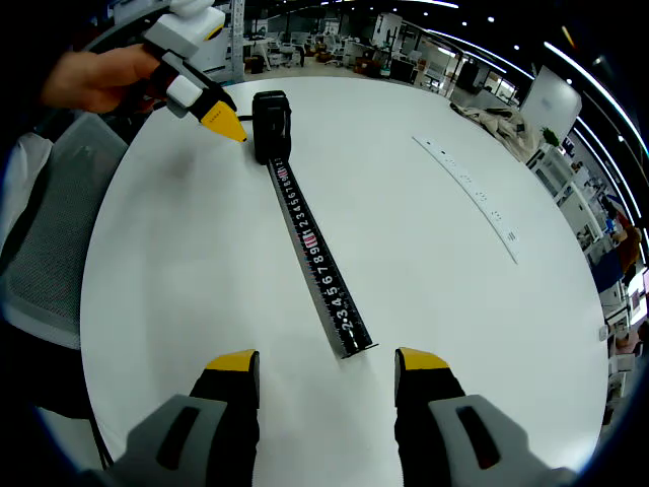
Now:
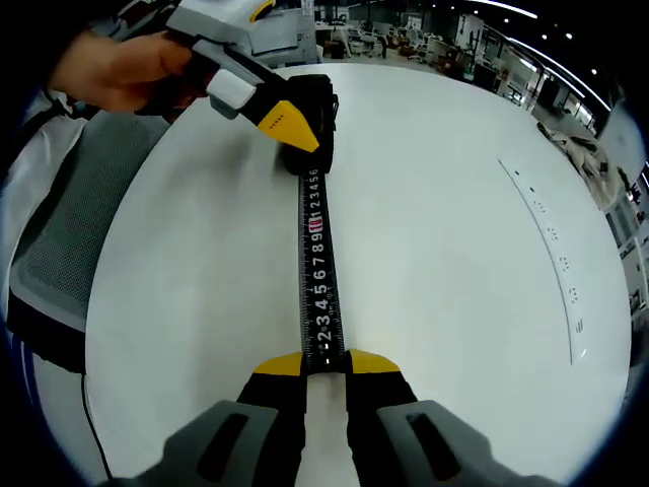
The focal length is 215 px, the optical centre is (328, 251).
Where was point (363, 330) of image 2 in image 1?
[342, 248]
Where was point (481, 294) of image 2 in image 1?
[415, 218]
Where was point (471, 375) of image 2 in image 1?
[429, 269]
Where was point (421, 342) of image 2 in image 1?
[383, 250]
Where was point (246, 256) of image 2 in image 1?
[243, 221]
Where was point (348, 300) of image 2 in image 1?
[325, 233]
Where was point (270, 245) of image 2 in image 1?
[259, 210]
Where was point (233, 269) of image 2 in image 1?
[234, 232]
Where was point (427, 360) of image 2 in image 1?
[392, 261]
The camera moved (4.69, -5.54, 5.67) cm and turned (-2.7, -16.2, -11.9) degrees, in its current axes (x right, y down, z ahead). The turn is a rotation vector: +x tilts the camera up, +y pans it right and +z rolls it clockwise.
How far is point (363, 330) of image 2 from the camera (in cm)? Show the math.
In image 1: (342, 248)
Lens distortion: small
With the camera's turn undone = (342, 248) rotated by (2.7, 16.2, 11.9) degrees = (407, 247)
Disparity in y = 247 - 330 = -83 px
Pixels from centre = 247 - 251 = -4 px
Depth = (focal length * move down - pixels from centre * move ahead) / disparity = (215 * (-5.54) - (-4) * 5.67) / (-83) = (-1191.1 - (-22.68)) / (-83) = -1168.42 / (-83) = 14.1 cm
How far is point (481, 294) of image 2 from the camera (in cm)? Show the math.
In image 1: (415, 218)
Lens distortion: too large to triangulate
Estimated depth ~ 14.1 cm
